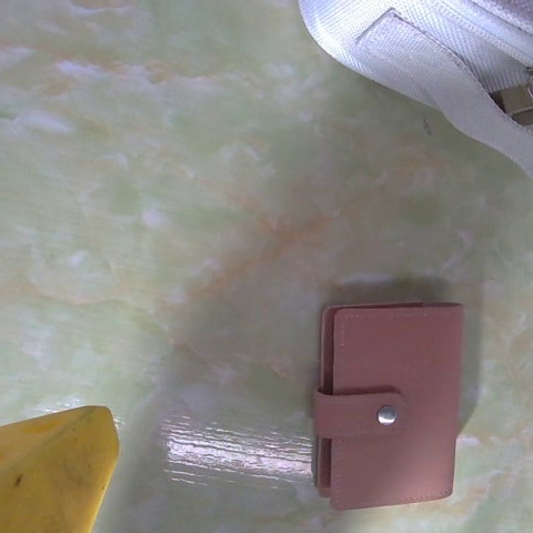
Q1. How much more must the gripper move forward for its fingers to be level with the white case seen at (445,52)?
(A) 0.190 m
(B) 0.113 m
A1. (B)

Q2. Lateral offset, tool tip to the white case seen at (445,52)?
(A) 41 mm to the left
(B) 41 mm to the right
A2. (B)

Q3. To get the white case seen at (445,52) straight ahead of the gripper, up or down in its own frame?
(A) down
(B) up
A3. (B)

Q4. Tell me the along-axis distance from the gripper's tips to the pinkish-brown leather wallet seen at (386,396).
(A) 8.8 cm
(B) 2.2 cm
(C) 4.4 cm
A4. (A)

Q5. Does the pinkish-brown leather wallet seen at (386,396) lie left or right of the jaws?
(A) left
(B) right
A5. (B)

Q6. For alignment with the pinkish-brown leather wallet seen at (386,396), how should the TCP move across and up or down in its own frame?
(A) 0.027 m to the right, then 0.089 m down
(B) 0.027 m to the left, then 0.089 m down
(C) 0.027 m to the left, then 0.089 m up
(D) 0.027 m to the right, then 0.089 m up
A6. (A)

